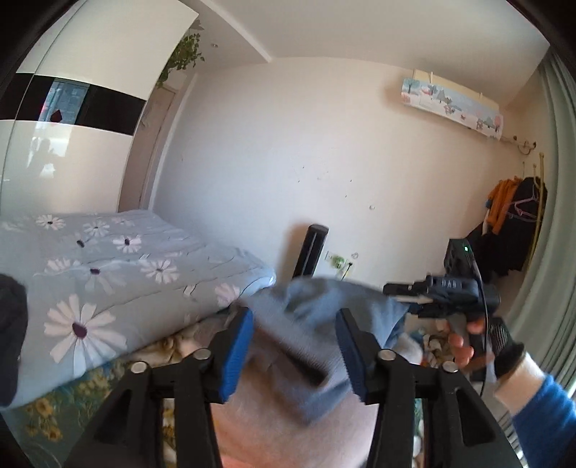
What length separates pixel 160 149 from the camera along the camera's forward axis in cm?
244.0

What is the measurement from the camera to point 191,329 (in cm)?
50.2

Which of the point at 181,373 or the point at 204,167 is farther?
the point at 204,167

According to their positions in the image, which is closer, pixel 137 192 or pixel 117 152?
pixel 117 152

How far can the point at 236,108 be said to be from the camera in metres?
1.952

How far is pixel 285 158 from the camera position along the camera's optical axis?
71.56 inches

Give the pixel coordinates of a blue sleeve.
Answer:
[544,418]

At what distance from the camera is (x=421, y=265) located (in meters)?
1.493

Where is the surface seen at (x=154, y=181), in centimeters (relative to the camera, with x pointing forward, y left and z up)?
(254.6, 190.2, 99.1)

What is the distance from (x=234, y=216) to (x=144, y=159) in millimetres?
1831

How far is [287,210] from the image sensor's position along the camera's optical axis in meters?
1.861

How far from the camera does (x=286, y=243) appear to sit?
190.0 centimetres

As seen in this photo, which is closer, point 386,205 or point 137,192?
point 386,205

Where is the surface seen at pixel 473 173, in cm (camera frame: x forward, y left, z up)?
(122.7, -143.7, 62.9)

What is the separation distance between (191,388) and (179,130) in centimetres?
313.7

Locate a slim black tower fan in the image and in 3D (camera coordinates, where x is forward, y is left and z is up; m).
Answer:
(311, 252), at (1.618, -0.146, 0.003)

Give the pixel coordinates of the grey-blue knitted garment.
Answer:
[317,324]

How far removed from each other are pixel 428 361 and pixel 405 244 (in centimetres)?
88.9

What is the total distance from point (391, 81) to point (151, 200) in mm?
3206

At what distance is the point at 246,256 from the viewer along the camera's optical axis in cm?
92.7
